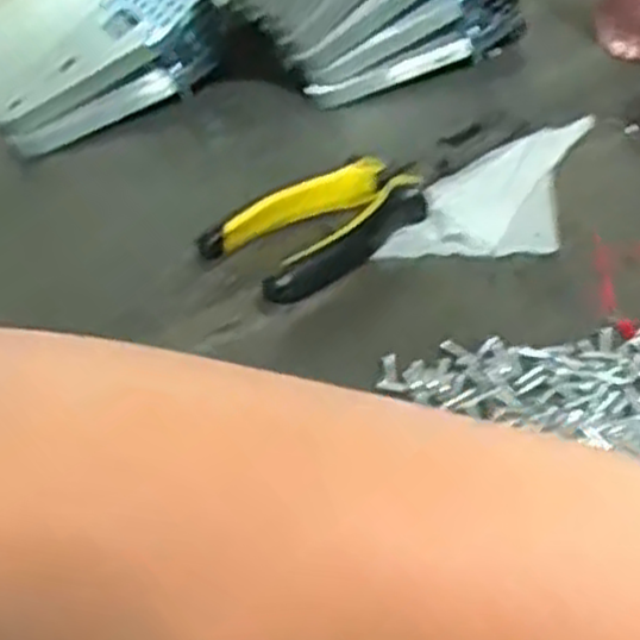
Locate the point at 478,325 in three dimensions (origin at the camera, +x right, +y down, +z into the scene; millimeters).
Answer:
(67, 2, 385)

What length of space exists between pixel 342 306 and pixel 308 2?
20.1 cm

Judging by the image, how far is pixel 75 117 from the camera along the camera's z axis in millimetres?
533

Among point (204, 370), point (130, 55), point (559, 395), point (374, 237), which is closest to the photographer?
point (204, 370)

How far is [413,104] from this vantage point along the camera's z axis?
1.787 ft

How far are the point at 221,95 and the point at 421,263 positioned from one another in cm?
20.3

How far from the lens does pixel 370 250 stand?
1.404 feet

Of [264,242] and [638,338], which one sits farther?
[264,242]

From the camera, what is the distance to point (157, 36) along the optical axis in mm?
544

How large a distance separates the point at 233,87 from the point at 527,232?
0.222 meters

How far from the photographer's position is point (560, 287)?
402mm

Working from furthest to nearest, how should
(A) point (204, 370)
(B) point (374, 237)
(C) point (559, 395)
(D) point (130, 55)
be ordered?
(D) point (130, 55) > (B) point (374, 237) > (C) point (559, 395) > (A) point (204, 370)

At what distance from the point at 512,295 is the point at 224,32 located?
0.272m

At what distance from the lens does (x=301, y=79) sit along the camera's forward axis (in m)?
0.539

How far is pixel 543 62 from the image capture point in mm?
568

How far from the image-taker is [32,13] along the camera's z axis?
0.586 m

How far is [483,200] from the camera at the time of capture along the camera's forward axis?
441mm

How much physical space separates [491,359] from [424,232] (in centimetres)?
9.2

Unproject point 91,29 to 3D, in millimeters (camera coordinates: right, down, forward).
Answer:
(-135, -173, 562)

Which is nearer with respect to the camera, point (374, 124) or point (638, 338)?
point (638, 338)

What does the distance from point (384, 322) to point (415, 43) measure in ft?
0.719

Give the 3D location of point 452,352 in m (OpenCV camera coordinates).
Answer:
(0.054, 0.013, 0.373)

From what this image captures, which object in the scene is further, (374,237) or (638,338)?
(374,237)
